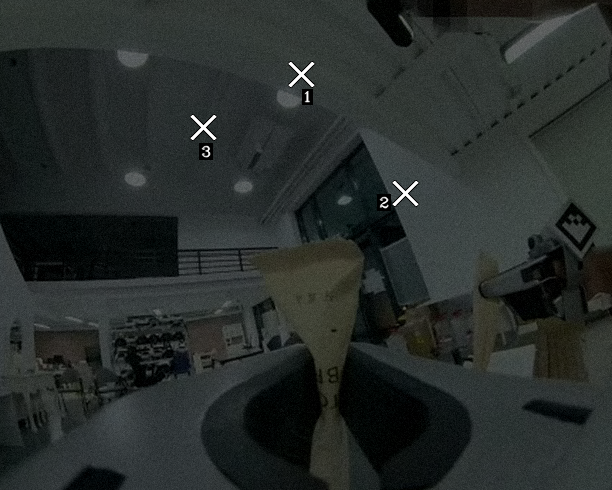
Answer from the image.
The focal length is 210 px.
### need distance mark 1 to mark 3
Around 5.28 m

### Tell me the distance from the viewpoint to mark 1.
Around 1.14 m

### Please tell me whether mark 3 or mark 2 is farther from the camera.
Mark 3

